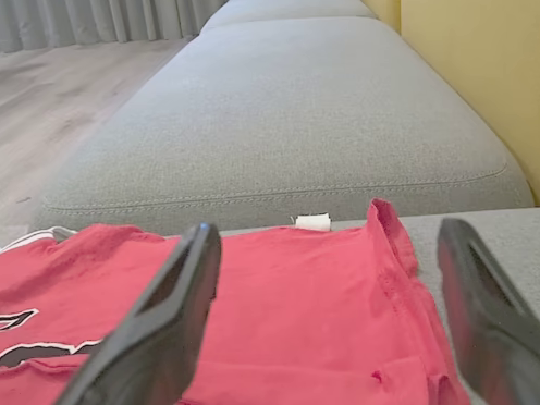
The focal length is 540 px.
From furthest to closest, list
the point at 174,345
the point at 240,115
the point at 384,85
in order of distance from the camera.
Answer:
the point at 384,85 → the point at 240,115 → the point at 174,345

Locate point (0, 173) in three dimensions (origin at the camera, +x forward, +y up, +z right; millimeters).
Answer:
(1636, 84, -779)

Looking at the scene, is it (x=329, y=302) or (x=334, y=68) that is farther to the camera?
(x=334, y=68)

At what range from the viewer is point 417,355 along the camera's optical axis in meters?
0.244

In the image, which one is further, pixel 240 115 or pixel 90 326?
pixel 240 115

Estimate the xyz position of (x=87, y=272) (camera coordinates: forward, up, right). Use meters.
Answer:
(0.356, -0.045, -0.116)

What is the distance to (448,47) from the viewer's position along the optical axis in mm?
934

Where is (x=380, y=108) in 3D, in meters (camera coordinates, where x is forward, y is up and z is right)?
(0.677, 0.121, 0.142)

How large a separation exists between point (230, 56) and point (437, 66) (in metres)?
0.400

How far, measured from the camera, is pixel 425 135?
601 millimetres

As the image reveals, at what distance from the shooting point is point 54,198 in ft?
1.950

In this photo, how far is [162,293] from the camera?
95 millimetres

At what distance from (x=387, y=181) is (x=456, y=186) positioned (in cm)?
7.3

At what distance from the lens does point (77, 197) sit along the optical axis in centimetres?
58.3

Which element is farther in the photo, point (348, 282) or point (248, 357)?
point (348, 282)

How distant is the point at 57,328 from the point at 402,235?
0.218m

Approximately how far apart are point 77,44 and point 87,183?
3391 millimetres

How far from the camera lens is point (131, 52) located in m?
3.212

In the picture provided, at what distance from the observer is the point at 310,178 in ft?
1.821

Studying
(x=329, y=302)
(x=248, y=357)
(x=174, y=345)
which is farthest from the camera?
(x=329, y=302)

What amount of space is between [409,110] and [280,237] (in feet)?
1.215

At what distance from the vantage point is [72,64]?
10.021ft

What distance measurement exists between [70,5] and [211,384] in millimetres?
3773
